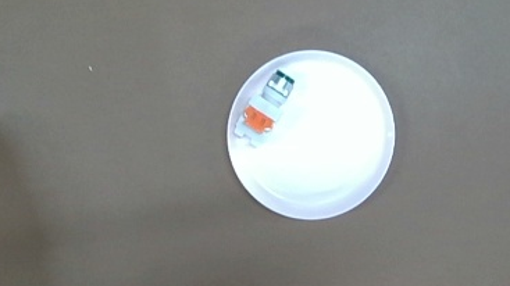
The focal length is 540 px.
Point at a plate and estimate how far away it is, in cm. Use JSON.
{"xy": [323, 158], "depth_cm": 60.7}
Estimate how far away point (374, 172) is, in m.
0.60
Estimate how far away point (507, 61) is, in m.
0.59
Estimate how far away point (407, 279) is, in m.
0.63
